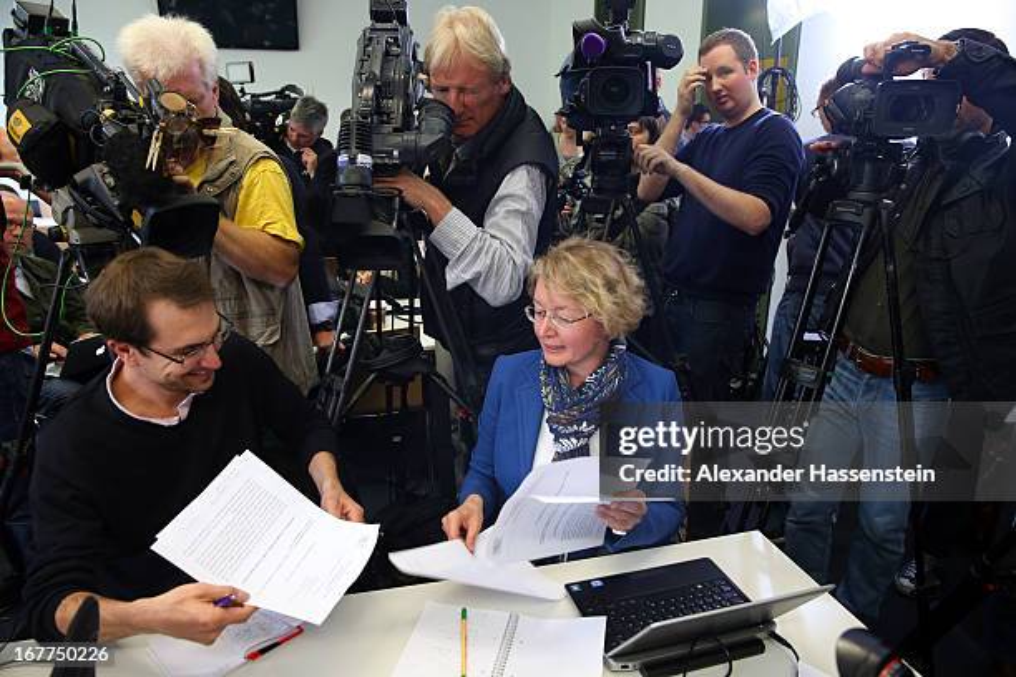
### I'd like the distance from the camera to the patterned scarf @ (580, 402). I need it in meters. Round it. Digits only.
1.35

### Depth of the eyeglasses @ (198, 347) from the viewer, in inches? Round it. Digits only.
47

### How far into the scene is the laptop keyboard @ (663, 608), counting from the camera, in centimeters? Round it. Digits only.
106

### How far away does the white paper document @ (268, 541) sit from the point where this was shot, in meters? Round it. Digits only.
1.02

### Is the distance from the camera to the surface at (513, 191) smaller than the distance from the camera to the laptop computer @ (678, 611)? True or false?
False

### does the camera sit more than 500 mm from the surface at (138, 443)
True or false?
True

